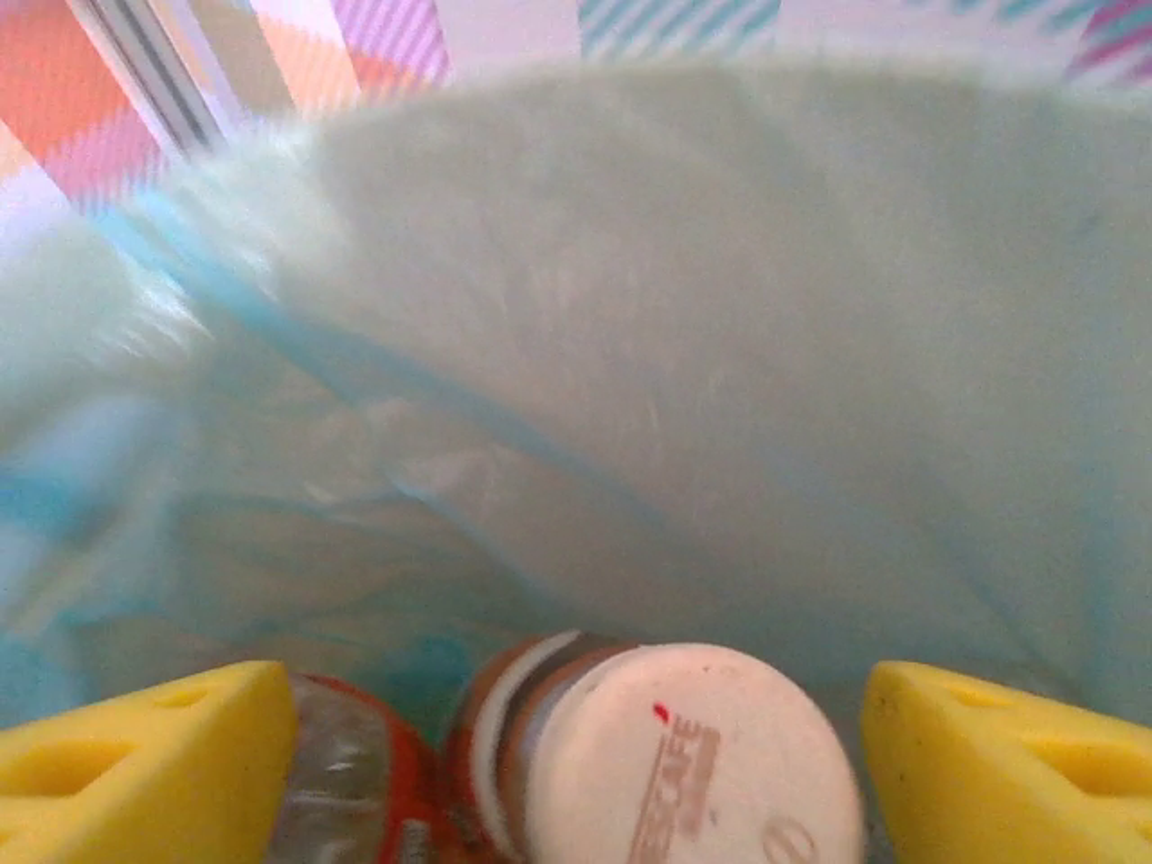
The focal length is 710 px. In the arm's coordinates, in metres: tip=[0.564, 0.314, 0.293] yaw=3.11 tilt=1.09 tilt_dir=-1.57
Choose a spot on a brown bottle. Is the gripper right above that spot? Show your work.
Brown bottle: pixel (666, 758)
Spot straight below the gripper: (578, 701)
Offset right in the image ≈ 0.010 m
Offset up in the image ≈ -0.013 m
Image right, in the arm's axes = (cos(yaw), sin(yaw)) = (cos(3.11), sin(3.11)) = (-1.000, 0.032)
Image up, in the arm's axes = (-sin(yaw), cos(yaw)) = (-0.032, -1.000)
Move = offset right × image right + offset up × image up = 0.010 × (-1.000, 0.032) + (-0.013) × (-0.032, -1.000) = (-0.010, 0.013) m
New position = tip + move = (0.564, 0.314) + (-0.010, 0.013) = (0.554, 0.327) m
Length of the move = √((-0.010)² + 0.013²) = 0.016 m
Lined up (within 0.02 m)? 0.016 < 0.02, so yes
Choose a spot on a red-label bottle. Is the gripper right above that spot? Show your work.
Red-label bottle: pixel (351, 776)
Spot straight below the gripper: (578, 701)
Offset right in the image ≈ -0.051 m
Offset up in the image ≈ 0.002 m
Image right, in the arm's axes = (cos(yaw), sin(yaw)) = (cos(3.11), sin(3.11)) = (-1.000, 0.032)
Image up, in the arm's axes = (-sin(yaw), cos(yaw)) = (-0.032, -1.000)
Move = offset right × image right + offset up × image up = -0.051 × (-1.000, 0.032) + 0.002 × (-0.032, -1.000) = (0.051, -0.004) m
New position = tip + move = (0.564, 0.314) + (0.051, -0.004) = (0.615, 0.310) m
Length of the move = √(0.051² + (-0.004)²) = 0.051 m
Lined up (within 0.02 m)? 0.051 ≥ 0.02, so no
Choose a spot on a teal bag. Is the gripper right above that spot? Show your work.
Teal bag: pixel (720, 360)
Spot straight below the gripper: (578, 701)
Offset right in the image ≈ 0.028 m
Offset up in the image ≈ 0.064 m
Image right, in the arm's axes = (cos(yaw), sin(yaw)) = (cos(3.11), sin(3.11)) = (-1.000, 0.032)
Image up, in the arm's axes = (-sin(yaw), cos(yaw)) = (-0.032, -1.000)
Move = offset right × image right + offset up × image up = 0.028 × (-1.000, 0.032) + 0.064 × (-0.032, -1.000) = (-0.030, -0.063) m
New position = tip + move = (0.564, 0.314) + (-0.030, -0.063) = (0.534, 0.251) m
Length of the move = √((-0.030)² + (-0.063)²) = 0.070 m
Lined up (within 0.02 m)? 0.070 ≥ 0.02, so no
